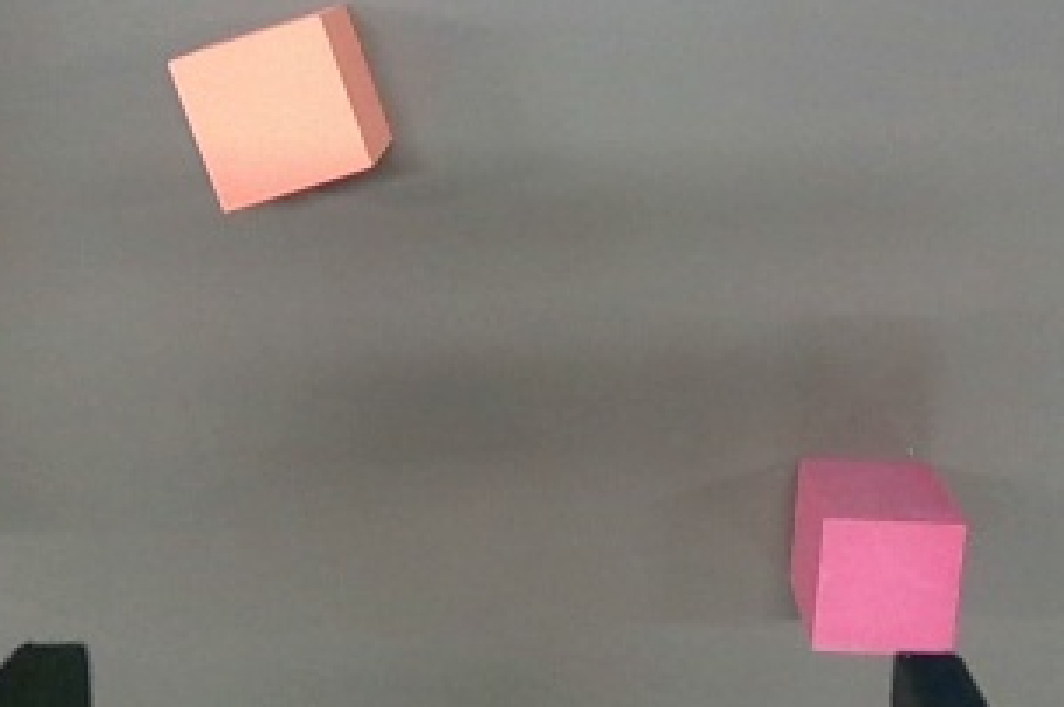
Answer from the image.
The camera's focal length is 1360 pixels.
The range from the camera to the orange block @ (285, 117) is 49.9 centimetres.
Side to side, the width of the orange block @ (285, 117) is about 7.0 centimetres.
